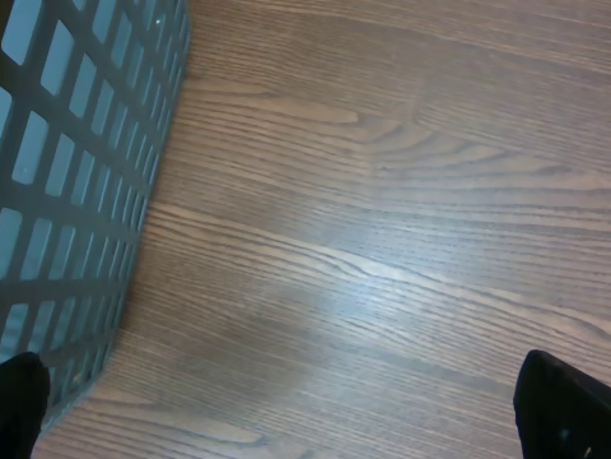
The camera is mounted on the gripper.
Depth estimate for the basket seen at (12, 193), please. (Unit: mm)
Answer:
Close to 138 millimetres.
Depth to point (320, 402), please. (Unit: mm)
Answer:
About 339 millimetres.
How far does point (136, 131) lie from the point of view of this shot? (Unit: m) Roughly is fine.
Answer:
It's about 0.25 metres away.
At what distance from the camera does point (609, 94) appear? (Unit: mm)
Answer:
385 millimetres from the camera.
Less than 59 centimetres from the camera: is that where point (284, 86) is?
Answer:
yes
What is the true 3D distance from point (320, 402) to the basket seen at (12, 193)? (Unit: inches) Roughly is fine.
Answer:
Around 11 inches.
